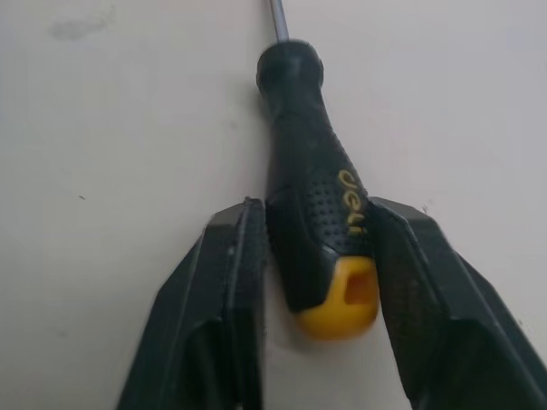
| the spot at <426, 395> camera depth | 7 centimeters |
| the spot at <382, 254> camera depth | 8 centimeters |
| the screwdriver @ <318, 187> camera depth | 9 centimeters |
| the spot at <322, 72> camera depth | 13 centimeters |
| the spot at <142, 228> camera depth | 10 centimeters |
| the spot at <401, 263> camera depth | 7 centimeters |
